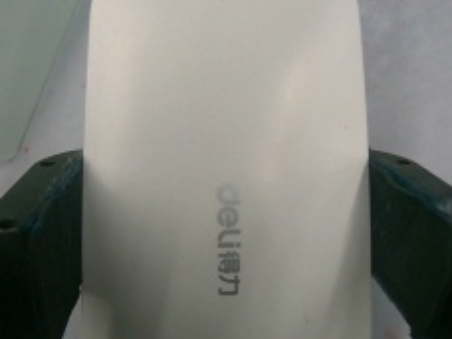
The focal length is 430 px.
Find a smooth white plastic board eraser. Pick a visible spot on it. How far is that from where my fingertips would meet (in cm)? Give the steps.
Where the fingertips would meet: at (217, 189), depth ≈ 10.8 cm
Smooth white plastic board eraser: at (225, 298), depth ≈ 9.7 cm
Ahead = object depth - fingertip depth = 9.7 - 10.8 = -1.1 cm
Right of the fingertips ≈ 0.1 cm
Down from the fingertips ≈ 2.5 cm
Total distance = sqrt(ahead^2 + right^2 + down^2) = sqrt((-1.1)^2 + 0.1^2 + 2.5^2) = 2.7 cm
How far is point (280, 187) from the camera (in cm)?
9.7
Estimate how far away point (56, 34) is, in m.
0.162
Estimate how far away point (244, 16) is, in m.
0.099
